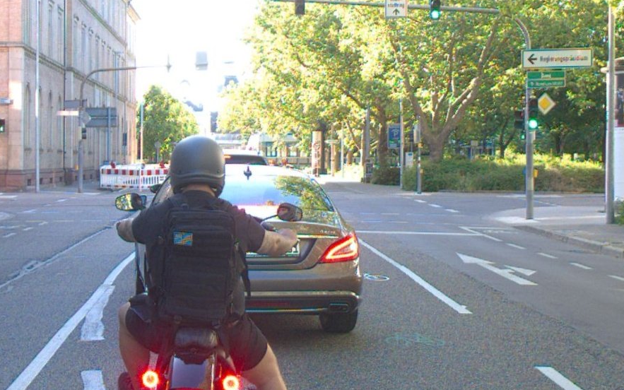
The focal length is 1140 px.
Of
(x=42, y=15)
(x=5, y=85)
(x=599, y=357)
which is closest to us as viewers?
(x=599, y=357)

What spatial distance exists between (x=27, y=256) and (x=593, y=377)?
38.6ft

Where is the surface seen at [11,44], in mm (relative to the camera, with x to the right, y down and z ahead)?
(-12654, -6056, 47287)

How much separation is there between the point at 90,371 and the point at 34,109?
43.9 meters

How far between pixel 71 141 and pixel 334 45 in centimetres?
1783

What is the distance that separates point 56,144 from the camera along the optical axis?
56.6 metres

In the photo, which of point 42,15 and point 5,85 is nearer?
point 5,85

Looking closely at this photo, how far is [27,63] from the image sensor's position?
4860 centimetres

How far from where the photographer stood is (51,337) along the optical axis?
989 centimetres

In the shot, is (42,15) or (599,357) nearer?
(599,357)

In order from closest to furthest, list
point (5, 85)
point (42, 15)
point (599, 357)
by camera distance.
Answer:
point (599, 357), point (5, 85), point (42, 15)

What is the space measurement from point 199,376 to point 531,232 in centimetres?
2198

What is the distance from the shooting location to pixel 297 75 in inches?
2980

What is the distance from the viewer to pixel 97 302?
12249 millimetres

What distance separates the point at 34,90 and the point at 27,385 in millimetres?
44496

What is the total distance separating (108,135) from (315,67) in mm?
14840

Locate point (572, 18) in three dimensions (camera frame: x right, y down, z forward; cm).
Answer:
(1149, -746, 5086)

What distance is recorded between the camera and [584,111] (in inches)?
2499

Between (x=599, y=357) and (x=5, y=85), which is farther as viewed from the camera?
(x=5, y=85)

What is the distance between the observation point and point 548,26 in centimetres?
5014

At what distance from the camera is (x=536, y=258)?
18.8m

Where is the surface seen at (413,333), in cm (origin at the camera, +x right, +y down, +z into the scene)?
(89, 116, 1018)

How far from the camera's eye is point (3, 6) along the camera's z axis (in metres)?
47.3
